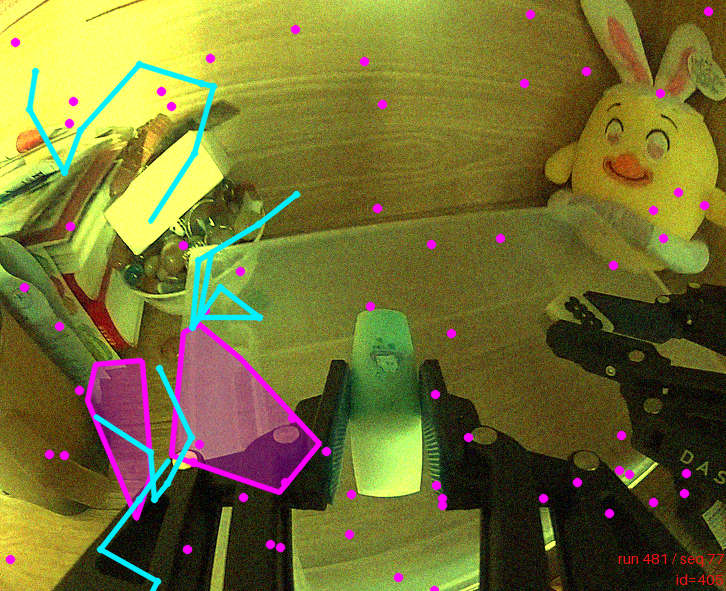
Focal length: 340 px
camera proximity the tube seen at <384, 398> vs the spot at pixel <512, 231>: The tube seen at <384, 398>
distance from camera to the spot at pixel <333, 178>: 262 millimeters
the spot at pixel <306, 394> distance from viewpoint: 185 millimeters
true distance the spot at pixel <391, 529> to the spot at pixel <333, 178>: 246 millimeters
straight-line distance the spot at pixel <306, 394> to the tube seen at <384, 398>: 91 millimeters
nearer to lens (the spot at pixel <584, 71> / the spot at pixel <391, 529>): The spot at pixel <391, 529>
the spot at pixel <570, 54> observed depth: 212 millimeters
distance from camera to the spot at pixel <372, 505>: 145 millimeters
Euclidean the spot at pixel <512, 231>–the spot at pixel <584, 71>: 221 millimeters
